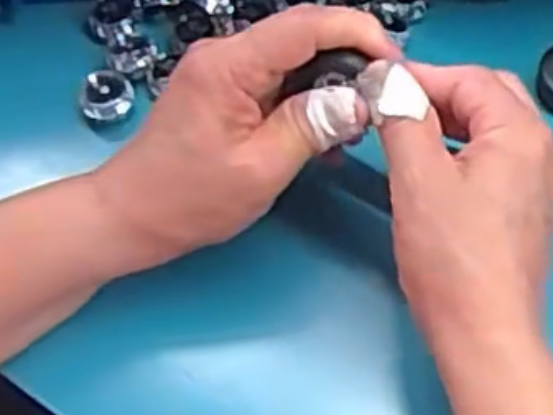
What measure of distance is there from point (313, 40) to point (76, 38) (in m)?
0.20

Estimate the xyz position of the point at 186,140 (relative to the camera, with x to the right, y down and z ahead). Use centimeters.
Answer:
(-3.5, -2.6, 41.7)

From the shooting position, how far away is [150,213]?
16.67 inches

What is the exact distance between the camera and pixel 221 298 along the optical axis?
1.561ft

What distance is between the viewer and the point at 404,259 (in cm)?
38.0

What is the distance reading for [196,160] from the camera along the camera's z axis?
415 mm

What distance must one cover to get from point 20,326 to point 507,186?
211 millimetres

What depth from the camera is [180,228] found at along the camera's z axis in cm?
42.3

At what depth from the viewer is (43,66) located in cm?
59.0

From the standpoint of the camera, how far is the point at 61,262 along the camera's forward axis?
1.422 feet

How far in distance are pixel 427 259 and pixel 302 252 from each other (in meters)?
0.11

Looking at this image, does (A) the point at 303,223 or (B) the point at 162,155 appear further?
(A) the point at 303,223

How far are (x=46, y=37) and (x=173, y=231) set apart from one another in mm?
205

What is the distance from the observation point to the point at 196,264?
0.48 meters

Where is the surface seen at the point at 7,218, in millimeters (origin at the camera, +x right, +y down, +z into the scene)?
(-110, 4, 439)

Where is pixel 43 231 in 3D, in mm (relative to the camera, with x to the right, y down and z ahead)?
(-94, 10, 433)

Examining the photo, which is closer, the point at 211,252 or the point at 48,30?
the point at 211,252

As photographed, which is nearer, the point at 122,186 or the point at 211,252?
the point at 122,186

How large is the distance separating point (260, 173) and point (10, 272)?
0.362 ft

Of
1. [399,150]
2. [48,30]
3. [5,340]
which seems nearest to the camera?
[399,150]

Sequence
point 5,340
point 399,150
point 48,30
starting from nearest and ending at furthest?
point 399,150 < point 5,340 < point 48,30

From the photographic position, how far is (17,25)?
0.58 metres

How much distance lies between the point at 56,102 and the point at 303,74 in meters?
0.21
